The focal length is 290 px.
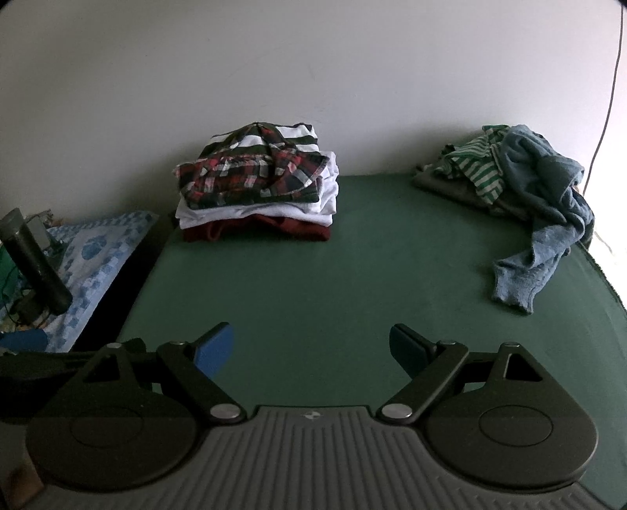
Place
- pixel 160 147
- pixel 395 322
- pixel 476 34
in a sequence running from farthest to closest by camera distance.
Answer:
pixel 160 147, pixel 476 34, pixel 395 322

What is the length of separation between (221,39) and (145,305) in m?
0.48

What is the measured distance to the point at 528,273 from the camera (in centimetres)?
33.9

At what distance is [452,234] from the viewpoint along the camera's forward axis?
17.16 inches

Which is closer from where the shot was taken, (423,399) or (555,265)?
(423,399)

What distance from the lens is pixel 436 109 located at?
51.1 cm

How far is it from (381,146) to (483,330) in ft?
1.38

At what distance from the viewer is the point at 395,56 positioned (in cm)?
44.6

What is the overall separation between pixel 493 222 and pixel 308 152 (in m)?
0.34

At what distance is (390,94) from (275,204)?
32.9 cm

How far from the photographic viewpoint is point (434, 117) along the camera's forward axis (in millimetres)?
522

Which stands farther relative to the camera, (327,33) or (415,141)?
(415,141)

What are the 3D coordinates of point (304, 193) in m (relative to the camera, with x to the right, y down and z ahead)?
(-0.011, -0.083, 0.396)

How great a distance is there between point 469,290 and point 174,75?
64.2 centimetres

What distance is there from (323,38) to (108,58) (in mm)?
457

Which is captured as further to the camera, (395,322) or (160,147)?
(160,147)

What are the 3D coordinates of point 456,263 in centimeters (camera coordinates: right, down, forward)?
(20.8, 1.4, 38.5)

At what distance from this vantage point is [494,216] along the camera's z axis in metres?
0.46

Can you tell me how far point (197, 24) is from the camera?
390 millimetres

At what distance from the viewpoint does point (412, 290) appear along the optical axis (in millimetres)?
357

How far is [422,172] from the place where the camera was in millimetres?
546

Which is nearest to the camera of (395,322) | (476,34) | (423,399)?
(423,399)

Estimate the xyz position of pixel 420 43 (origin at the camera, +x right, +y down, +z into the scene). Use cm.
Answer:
(20.6, -40.1, 42.2)
